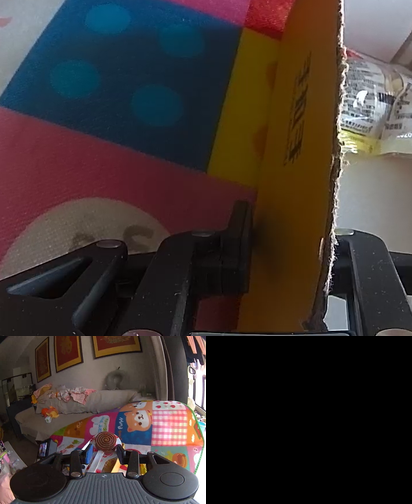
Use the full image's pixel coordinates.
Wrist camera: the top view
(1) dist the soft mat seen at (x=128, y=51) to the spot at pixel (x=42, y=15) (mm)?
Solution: 56 mm.
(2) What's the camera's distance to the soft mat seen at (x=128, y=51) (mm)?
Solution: 206 mm.
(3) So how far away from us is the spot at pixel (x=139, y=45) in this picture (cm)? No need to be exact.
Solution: 21 cm.
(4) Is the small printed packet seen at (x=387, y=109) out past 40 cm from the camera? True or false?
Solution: False.
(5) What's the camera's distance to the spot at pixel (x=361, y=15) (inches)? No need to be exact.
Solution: 8 in.
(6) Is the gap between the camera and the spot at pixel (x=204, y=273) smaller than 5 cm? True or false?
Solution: False.
